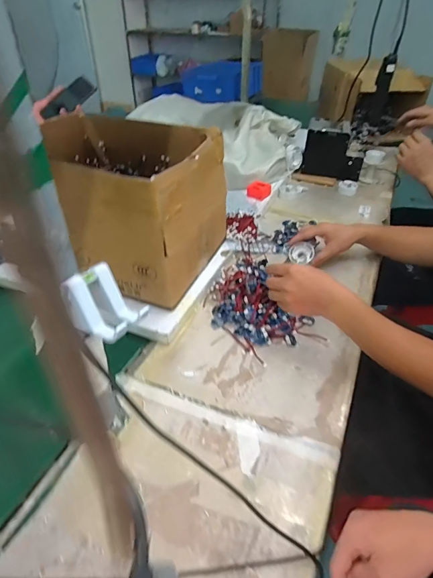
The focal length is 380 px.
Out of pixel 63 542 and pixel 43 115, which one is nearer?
pixel 63 542

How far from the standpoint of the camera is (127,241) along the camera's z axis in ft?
2.079

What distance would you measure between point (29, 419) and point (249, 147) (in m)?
0.882

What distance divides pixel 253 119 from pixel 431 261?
67.0 centimetres

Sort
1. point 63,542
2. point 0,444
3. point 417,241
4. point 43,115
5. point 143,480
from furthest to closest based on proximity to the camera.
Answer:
point 43,115 → point 417,241 → point 0,444 → point 143,480 → point 63,542

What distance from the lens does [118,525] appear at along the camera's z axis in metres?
0.454

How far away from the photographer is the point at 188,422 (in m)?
0.555

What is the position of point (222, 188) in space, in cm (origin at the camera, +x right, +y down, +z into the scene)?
(1.2, -20.8, 78.2)

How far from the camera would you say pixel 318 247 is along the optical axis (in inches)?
35.72

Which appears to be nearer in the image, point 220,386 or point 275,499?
point 275,499

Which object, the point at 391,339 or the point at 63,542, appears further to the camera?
the point at 391,339

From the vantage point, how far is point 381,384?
2.574ft

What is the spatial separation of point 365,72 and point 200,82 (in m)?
0.848

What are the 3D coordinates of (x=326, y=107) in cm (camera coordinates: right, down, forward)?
(43.5, -71.6, 149.9)

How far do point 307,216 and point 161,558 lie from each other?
2.714 ft

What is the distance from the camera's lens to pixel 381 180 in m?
1.166

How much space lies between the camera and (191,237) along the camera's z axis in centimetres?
69.1

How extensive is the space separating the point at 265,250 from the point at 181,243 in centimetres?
28.8

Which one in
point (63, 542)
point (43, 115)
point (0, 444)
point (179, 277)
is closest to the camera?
point (63, 542)

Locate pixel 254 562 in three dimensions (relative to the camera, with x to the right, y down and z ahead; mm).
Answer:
(42, 305, 424)

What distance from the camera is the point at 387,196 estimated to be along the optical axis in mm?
1087

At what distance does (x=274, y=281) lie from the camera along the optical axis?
2.049ft

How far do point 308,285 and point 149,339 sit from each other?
0.299m
